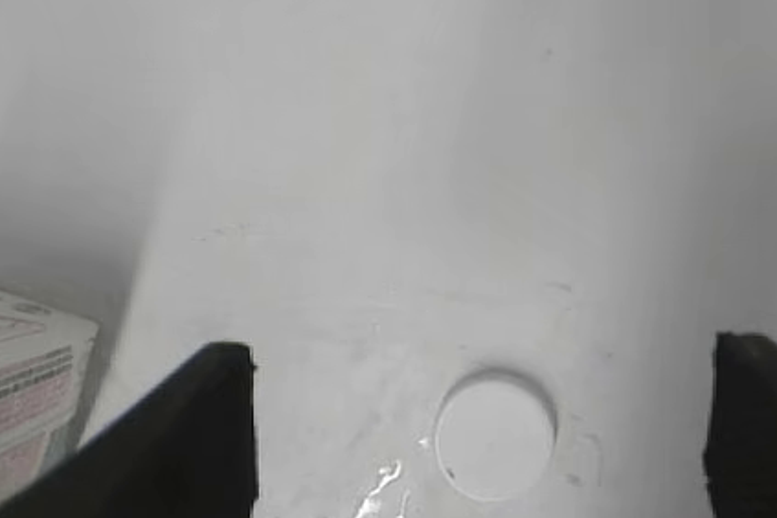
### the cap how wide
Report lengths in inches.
1.5

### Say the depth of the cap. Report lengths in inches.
11.5

